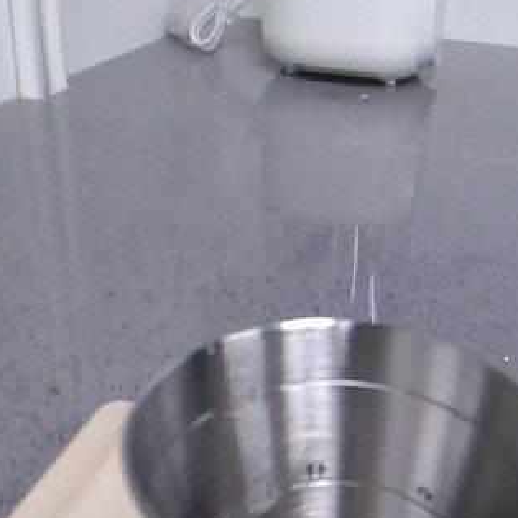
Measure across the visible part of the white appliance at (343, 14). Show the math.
Real size ≈ 20.9 cm
Opposite edges: (263, 14), (443, 14)
Apparent size = 443 - 263 = 180 px
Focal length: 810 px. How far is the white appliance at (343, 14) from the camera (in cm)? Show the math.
Distance from the camera = focal length * real size / apparent size = 810 * 20.9 / 180 = 94.0 cm
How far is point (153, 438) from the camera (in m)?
0.091
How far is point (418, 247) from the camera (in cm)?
54.6
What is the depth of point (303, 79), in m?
0.956
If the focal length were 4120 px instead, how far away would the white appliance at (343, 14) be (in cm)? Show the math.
Distance from the camera = focal length * real size / apparent size = 4120 * 20.9 / 180 = 478.4 cm
